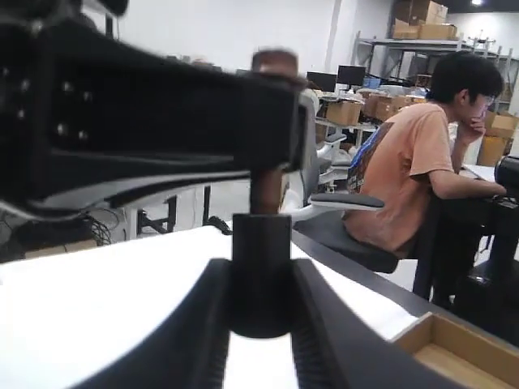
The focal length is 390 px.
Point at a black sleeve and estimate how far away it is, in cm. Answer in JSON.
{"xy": [259, 244], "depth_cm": 11.2}
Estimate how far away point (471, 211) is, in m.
1.315
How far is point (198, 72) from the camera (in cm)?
11.4
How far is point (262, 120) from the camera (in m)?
0.110
